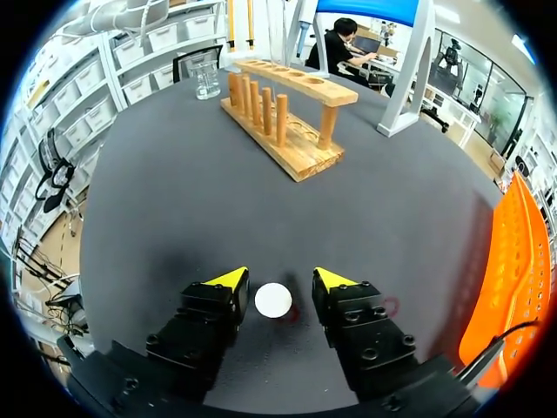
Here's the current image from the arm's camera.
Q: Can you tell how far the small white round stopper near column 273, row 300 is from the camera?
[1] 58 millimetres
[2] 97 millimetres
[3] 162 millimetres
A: 2
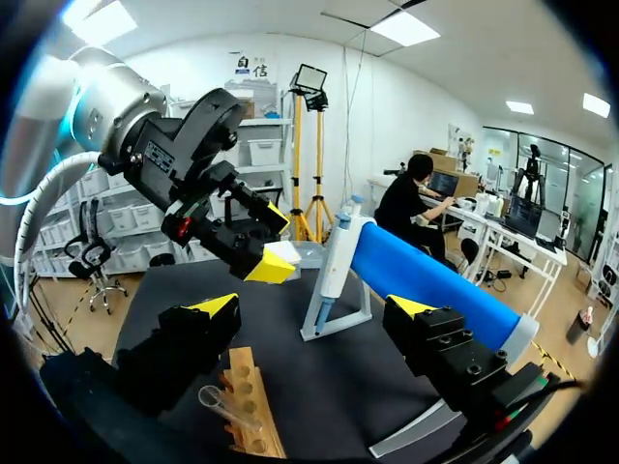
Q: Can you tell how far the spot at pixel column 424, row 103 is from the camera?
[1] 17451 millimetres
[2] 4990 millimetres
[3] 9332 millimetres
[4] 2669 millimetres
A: 4
